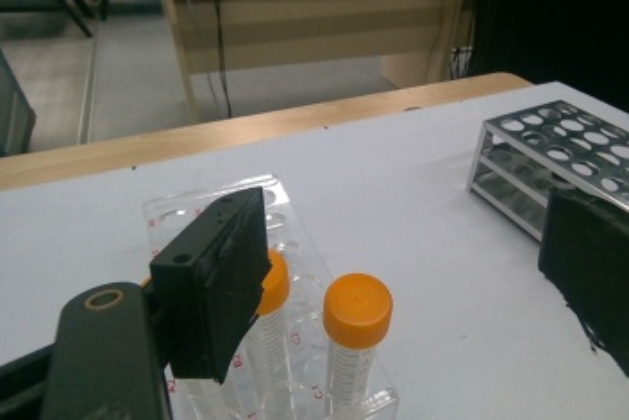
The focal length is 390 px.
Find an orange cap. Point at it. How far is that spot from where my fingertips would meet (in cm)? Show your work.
Where the fingertips would meet: at (399, 212), depth ≈ 11.2 cm
Orange cap: at (358, 306), depth ≈ 11.5 cm
Forward = object depth − fingertip depth = 11.5 − 11.2 = 0.3 cm
Right of the fingertips ≈ -1.2 cm
Down from the fingertips ≈ 2.8 cm
Straight-line distance = √(forward² + right² + down²) = √(0.3² + (-1.2)² + 2.8²) = 3.1 cm
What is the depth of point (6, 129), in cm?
133.2
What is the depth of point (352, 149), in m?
0.41
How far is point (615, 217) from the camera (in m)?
0.08
